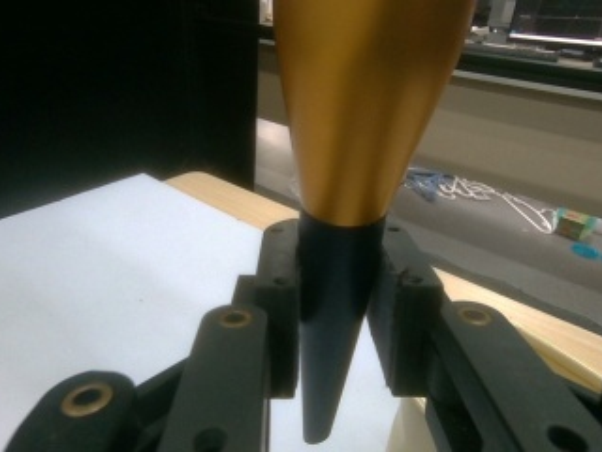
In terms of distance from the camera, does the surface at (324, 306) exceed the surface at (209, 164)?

no

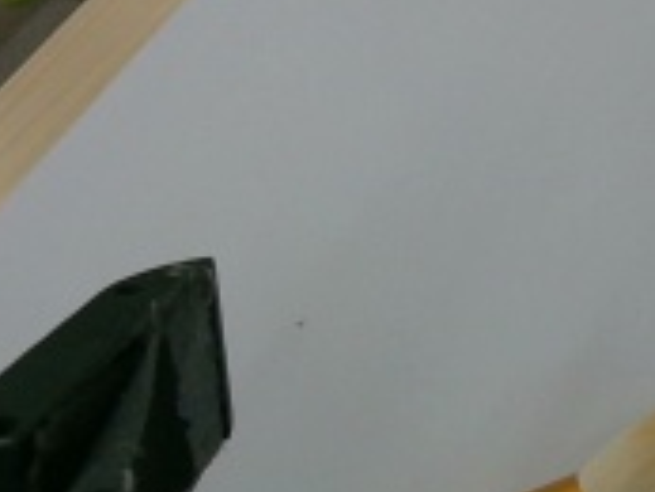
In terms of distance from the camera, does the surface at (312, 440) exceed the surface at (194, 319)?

yes

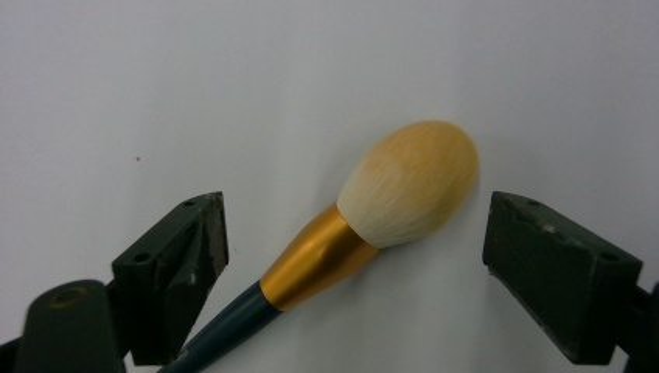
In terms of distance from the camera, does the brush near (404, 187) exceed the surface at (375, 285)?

no

